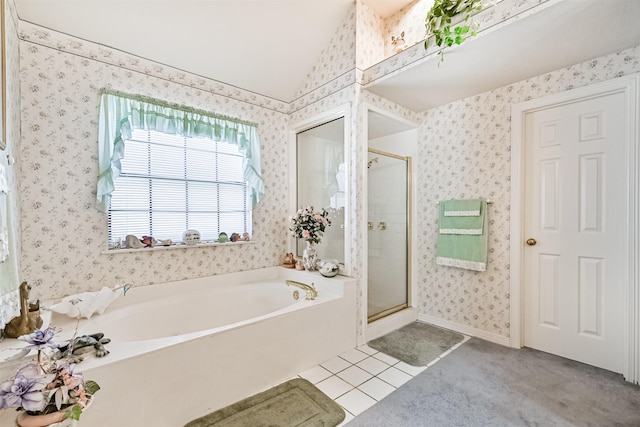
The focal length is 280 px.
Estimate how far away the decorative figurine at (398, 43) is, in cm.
264.3
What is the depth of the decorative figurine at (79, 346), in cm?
141.3
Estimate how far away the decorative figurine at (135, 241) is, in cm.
228.3
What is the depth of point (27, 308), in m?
1.349
